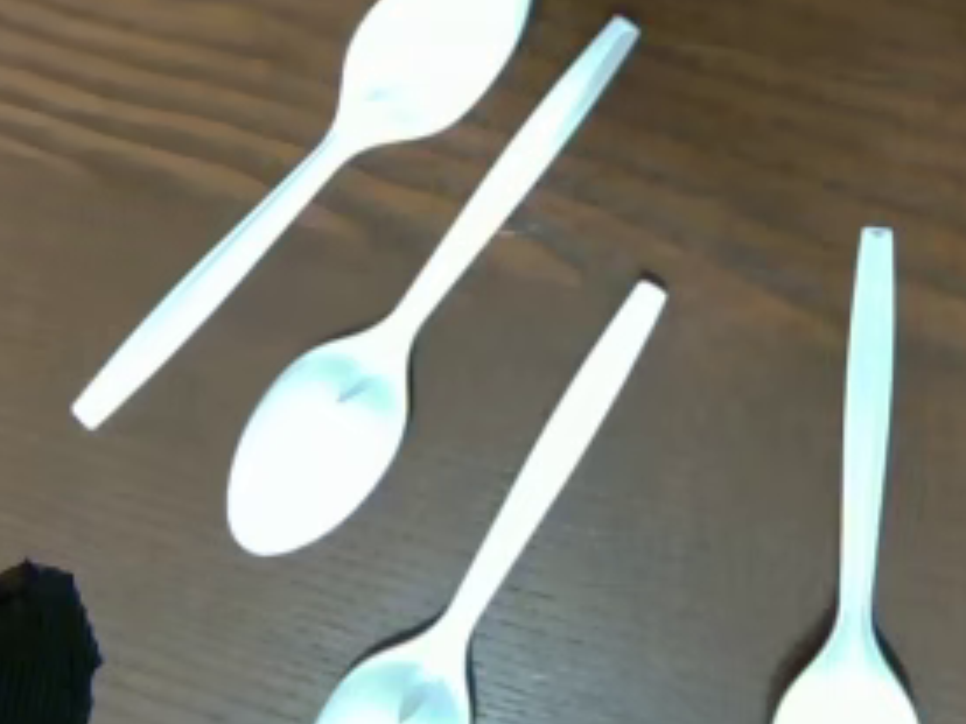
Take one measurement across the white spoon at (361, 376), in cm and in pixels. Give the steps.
Physical span ≈ 14.7 cm
Edges: (248, 546), (561, 78)
Apparent span = √((561 - 248)² + (546 - 78)²) = 563 px
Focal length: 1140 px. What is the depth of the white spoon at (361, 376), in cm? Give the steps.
Depth = focal length · physical span / apparent span = 1140 · 14.7 / 563 = 29.8 cm
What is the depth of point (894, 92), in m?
0.30
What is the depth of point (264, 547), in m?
0.29
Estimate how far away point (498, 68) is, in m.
0.30
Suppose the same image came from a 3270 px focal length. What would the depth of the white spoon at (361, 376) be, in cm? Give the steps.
Depth = focal length · physical span / apparent span = 3270 · 14.7 / 563 = 85.4 cm
